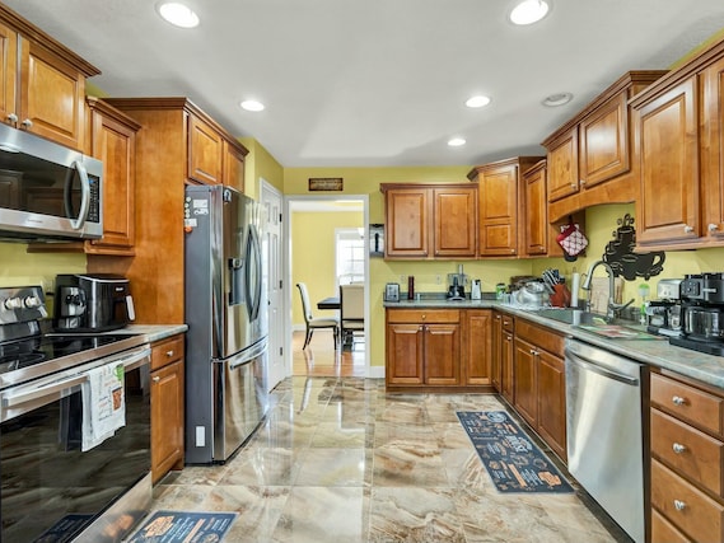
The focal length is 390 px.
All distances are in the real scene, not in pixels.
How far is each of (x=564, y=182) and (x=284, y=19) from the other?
7.48ft

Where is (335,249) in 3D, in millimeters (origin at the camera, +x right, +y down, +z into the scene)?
(-556, -463, 8322)

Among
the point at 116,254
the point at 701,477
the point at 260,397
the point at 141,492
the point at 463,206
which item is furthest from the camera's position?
the point at 463,206

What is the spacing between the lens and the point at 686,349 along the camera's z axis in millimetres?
1663

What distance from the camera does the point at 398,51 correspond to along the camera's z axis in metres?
2.20

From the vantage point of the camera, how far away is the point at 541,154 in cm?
414

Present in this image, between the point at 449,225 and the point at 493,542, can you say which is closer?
the point at 493,542

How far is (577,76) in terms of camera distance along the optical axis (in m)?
2.44

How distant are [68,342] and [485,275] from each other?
3.89 metres

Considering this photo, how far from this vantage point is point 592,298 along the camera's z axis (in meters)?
3.14

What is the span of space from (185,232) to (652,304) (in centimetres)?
285

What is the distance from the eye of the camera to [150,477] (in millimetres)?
2136

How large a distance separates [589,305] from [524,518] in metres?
1.84

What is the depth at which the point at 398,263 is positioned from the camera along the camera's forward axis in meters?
4.62

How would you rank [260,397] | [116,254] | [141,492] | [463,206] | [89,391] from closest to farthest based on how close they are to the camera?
[89,391]
[141,492]
[116,254]
[260,397]
[463,206]

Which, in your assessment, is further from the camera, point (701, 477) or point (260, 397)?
point (260, 397)

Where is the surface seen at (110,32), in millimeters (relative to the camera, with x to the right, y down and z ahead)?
(-1297, -1235, 2064)

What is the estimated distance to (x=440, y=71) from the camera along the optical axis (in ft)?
7.92

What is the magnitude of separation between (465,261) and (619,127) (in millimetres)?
2407

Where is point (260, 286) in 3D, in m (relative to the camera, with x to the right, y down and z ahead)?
(-0.80, 0.12, 3.13)

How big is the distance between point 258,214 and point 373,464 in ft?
6.72

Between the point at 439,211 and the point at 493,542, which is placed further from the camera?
the point at 439,211

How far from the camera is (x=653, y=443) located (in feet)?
5.17
